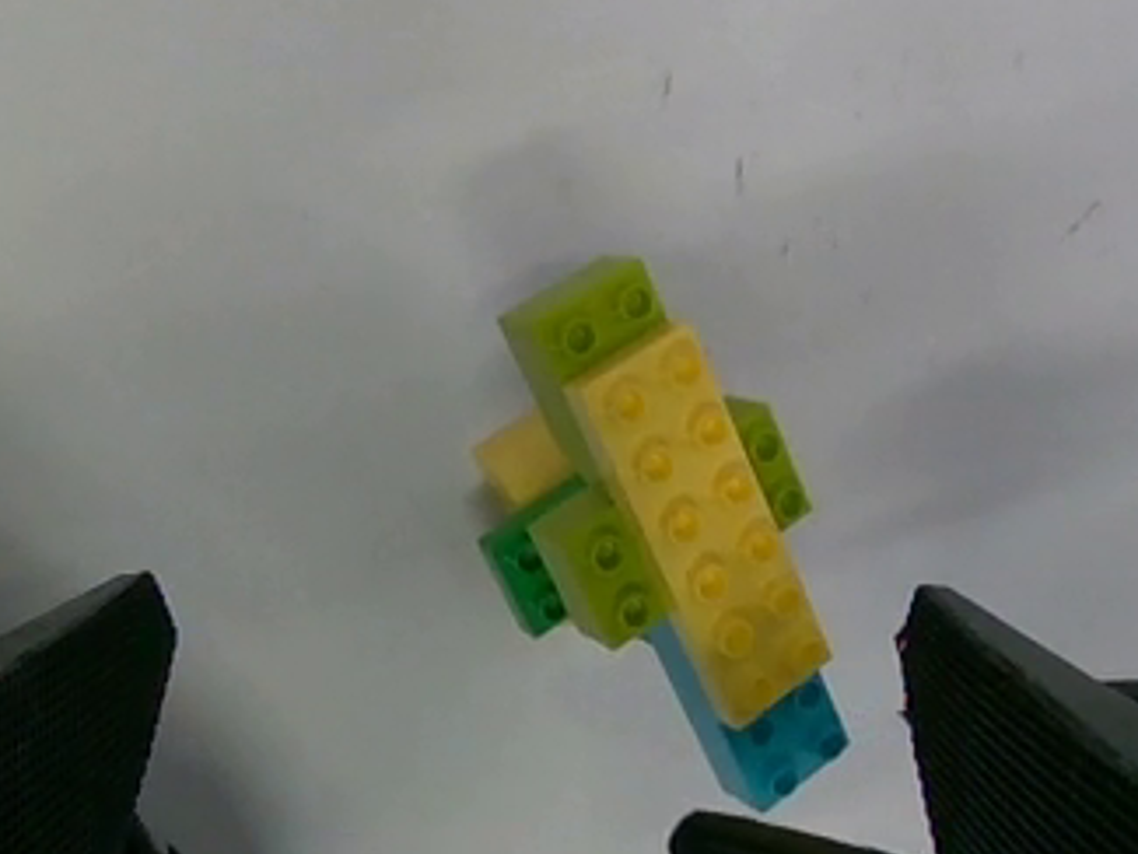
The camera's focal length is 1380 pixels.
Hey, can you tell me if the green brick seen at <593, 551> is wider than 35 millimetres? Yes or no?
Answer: No
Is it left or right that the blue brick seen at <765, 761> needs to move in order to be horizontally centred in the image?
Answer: Left
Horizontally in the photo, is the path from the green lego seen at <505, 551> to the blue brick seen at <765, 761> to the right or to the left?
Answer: Right
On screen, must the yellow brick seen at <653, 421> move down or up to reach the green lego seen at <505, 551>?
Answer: Down
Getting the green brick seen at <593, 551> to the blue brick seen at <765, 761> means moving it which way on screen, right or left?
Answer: Right
